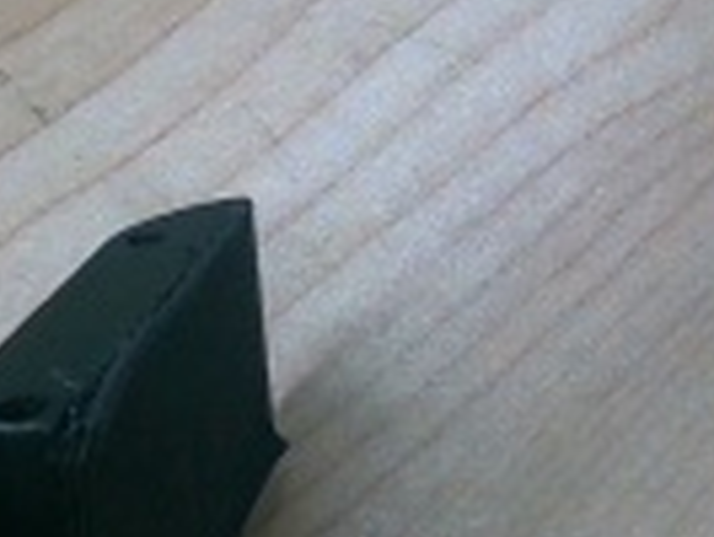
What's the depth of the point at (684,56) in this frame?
12.4 cm.
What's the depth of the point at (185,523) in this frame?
8.2 cm.
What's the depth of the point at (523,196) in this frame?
12.0 cm.
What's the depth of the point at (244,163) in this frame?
12.6 cm.
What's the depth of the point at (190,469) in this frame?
8.2 cm.
